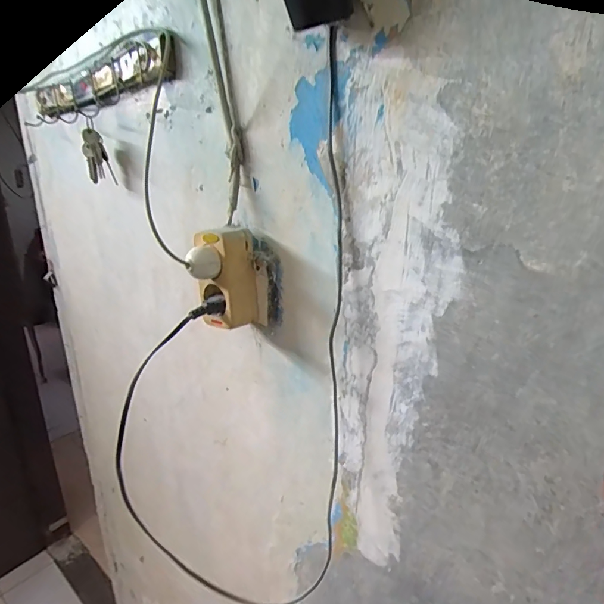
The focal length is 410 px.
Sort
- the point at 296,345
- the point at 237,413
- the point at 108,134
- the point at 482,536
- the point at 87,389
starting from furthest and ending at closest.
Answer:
the point at 87,389, the point at 108,134, the point at 237,413, the point at 296,345, the point at 482,536

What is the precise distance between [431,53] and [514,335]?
22.4 centimetres

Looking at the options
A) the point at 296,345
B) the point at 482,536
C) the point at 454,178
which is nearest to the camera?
the point at 454,178

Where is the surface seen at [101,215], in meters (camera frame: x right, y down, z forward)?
(-0.357, -0.154, 0.735)

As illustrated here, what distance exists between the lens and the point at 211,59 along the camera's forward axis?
46.0 cm

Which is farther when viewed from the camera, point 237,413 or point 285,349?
point 237,413

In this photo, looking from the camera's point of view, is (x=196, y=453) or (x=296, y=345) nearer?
(x=296, y=345)

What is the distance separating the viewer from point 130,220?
2.282ft

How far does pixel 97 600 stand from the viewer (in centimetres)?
145.4

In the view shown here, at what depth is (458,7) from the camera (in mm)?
294

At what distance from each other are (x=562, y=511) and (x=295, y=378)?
27.6cm

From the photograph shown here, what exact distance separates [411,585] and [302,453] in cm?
18.1

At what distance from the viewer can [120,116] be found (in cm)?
64.7

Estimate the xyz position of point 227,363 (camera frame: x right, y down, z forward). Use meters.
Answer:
(-0.103, 0.085, 0.567)

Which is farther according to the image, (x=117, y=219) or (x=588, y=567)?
(x=117, y=219)

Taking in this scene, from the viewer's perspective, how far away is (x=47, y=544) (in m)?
1.627

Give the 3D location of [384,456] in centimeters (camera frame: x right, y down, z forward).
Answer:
(8.6, 16.1, 43.0)

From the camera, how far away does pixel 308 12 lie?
12.94 inches

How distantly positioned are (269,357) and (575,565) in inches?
13.47

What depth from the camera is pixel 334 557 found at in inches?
20.04

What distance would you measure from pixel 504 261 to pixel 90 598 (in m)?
1.815

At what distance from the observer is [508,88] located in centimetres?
28.5

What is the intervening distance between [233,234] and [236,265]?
0.034 metres
